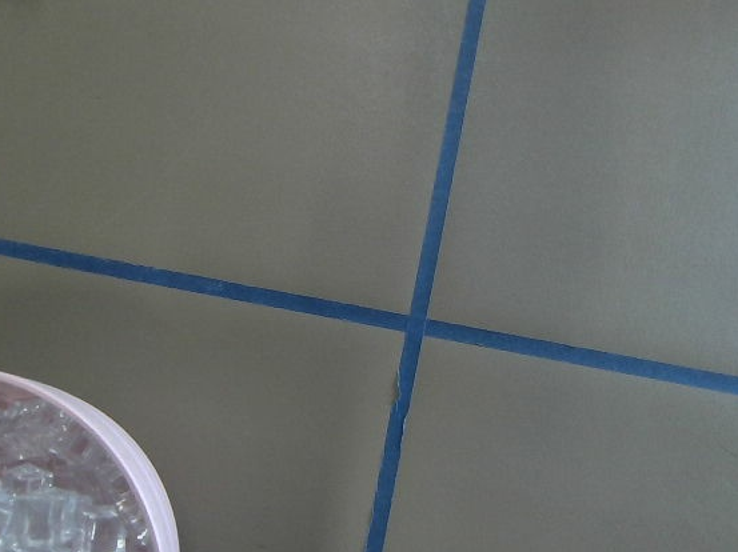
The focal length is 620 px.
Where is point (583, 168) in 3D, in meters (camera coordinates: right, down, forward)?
(0.127, -0.064, 0.366)

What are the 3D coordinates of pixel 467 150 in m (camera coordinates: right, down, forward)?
(0.059, -0.075, 0.369)

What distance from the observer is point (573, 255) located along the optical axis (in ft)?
1.181

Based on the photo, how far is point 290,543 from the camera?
34.7cm

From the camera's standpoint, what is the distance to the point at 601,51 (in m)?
0.373

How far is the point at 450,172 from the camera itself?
36.8 centimetres

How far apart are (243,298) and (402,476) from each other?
138 mm

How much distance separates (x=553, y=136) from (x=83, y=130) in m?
0.285

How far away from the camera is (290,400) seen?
0.356 m

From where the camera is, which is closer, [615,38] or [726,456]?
[726,456]

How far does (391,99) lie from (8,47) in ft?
0.795

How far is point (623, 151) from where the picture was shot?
1.200 feet

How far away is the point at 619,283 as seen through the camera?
35.7 centimetres

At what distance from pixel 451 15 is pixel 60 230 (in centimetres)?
27.1

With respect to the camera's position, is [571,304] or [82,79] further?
[82,79]

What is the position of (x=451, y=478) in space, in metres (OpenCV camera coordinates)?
(0.047, 0.115, 0.348)

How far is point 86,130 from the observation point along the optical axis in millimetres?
380

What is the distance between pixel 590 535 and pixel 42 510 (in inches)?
11.32

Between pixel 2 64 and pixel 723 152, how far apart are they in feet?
1.453

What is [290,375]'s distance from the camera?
35.8 centimetres

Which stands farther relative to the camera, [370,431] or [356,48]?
[356,48]
